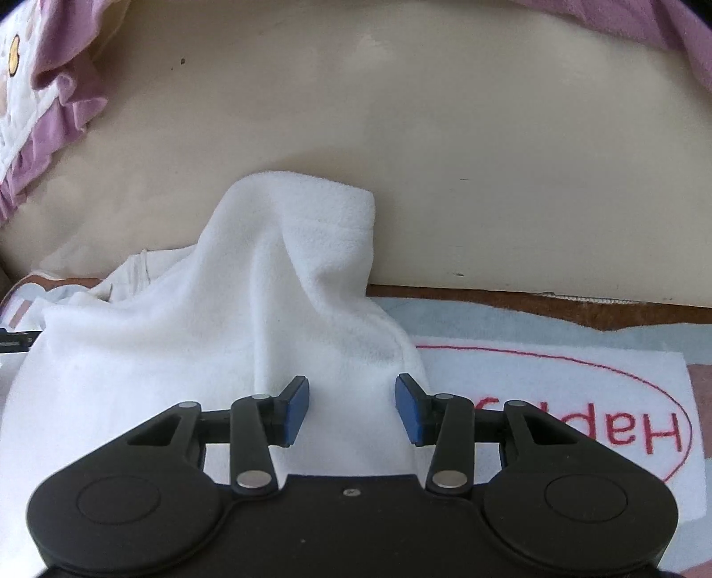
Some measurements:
Would you say pixel (506, 144) or pixel (358, 186) is farther from the camera? Pixel (358, 186).
Would you say pixel (217, 171) or pixel (240, 290) is farther from the camera? Pixel (217, 171).
Would you say pixel (327, 171) or pixel (363, 30) is farther from the camera? Pixel (327, 171).
Determine whether pixel (422, 245) is located at a distance greater than 100 millimetres from the camera. Reply YES or NO. YES.
what is distance between pixel (327, 171) and pixel (363, 30) 83 millimetres.
What's the spatial distance between pixel (422, 245) and pixel (217, 171)? 139 millimetres.
